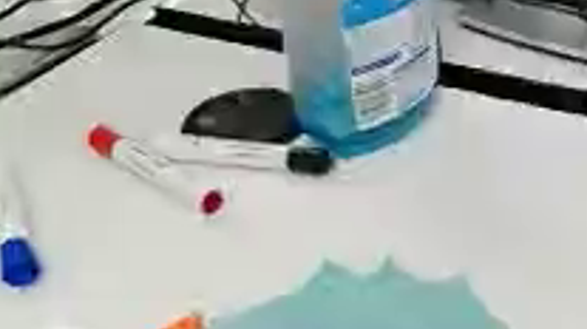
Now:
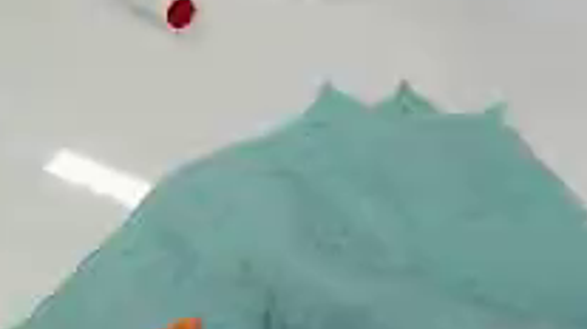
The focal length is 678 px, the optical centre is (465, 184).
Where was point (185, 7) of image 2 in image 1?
[215, 197]
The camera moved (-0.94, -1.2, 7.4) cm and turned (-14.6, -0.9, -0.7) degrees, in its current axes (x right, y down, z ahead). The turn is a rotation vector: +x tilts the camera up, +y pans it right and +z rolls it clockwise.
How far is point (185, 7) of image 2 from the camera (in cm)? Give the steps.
Match in image 1: (215, 197)
Lens distortion: small
Without the rotation = (215, 197) rotated by (14.6, 0.9, 0.7) degrees = (221, 19)
Shift in x = 221 - 185 = 36 px
Pixels from centre = 221 - 465 = -244 px
Depth = (focal length · move right - pixels from centre · move ahead) / shift = (678 · (-0.94) - (-244) · 7.4) / 36 = (-637.32 - (-1805.6)) / 36 = 1168.28 / 36 = 32.5 cm
